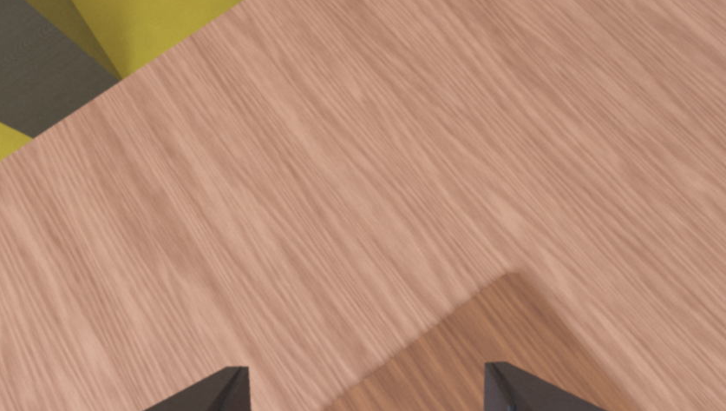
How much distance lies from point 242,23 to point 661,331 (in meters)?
0.427

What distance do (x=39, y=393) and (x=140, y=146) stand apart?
208mm

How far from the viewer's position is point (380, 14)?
0.400 metres

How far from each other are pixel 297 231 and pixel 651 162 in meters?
0.285

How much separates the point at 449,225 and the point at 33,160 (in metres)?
0.368

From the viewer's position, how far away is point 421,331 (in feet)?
1.072

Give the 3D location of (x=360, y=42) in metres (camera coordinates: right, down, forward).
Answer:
(-0.002, -0.147, 0.395)

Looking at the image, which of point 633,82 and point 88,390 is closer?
point 88,390

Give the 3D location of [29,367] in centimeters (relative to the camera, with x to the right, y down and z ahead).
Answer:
(-26.0, 12.6, 34.5)

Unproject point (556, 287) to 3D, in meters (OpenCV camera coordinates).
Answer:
(0.144, 0.061, 0.327)

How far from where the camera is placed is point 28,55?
1.070 metres

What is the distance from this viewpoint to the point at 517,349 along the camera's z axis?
0.316m

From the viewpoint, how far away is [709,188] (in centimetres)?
33.6

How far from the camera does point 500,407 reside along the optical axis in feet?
0.374

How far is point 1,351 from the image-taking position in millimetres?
350

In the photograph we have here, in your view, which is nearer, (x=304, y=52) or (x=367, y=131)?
(x=367, y=131)

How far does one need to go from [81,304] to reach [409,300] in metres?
0.263

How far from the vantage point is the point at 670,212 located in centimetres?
33.3

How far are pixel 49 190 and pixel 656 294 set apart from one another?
19.52 inches

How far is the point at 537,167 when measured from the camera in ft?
1.153
